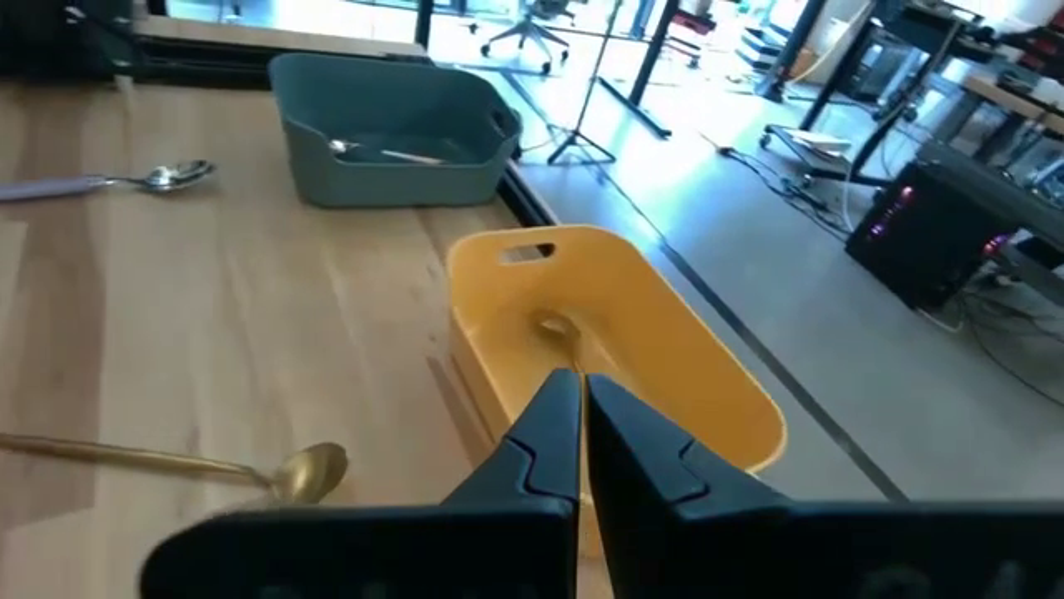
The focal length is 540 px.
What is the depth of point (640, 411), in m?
0.084
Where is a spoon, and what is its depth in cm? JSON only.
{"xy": [172, 177], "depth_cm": 42.6}
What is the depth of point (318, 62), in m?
0.486
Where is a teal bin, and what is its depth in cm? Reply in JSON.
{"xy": [401, 127], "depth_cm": 56.2}
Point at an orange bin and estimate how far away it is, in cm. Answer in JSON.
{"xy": [571, 272], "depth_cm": 41.3}
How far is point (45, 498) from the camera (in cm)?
24.8
